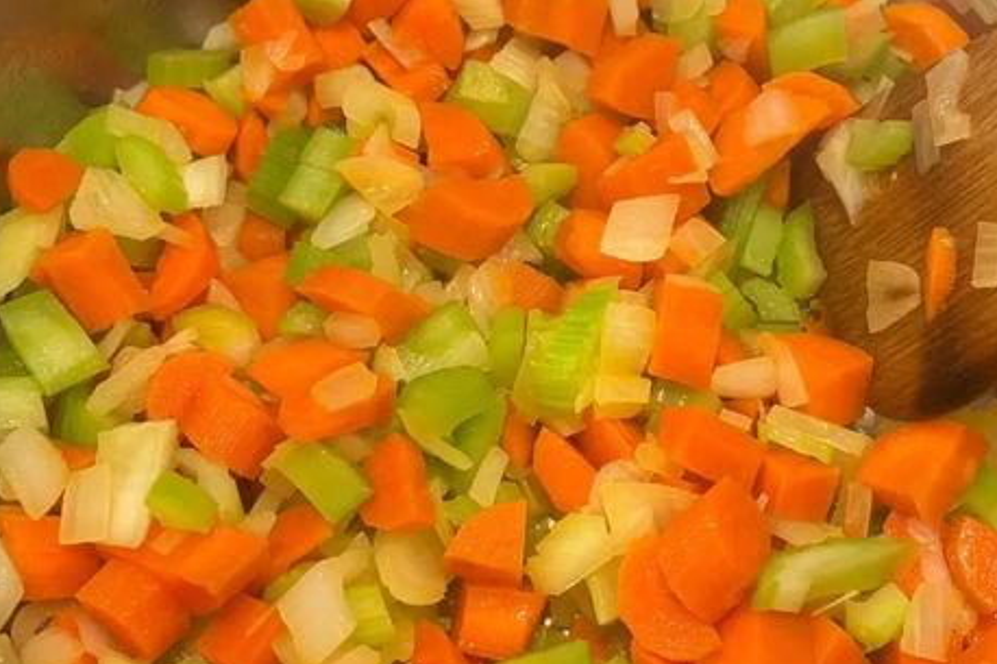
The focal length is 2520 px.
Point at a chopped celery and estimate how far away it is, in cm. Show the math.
Pixel: (828, 571)
Opposite edges: (752, 595), (911, 549)
Size in pixels = sqrt((911 - 752)**2 + (595 - 549)**2) = 166 px
Physical size ~ 2.6 cm
Depth = focal length * physical size / size in pixels = 2520 * 2.6 / 166 = 39.5 cm
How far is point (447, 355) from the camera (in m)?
0.414
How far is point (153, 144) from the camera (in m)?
0.434
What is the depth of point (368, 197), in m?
0.431
